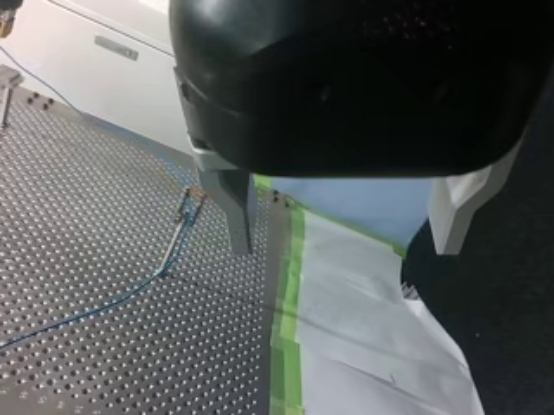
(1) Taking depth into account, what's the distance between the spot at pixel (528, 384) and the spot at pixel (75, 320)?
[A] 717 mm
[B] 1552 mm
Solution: A
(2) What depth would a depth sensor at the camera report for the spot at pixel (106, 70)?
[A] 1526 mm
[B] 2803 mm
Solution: A
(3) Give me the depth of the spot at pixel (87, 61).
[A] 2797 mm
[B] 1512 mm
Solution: B
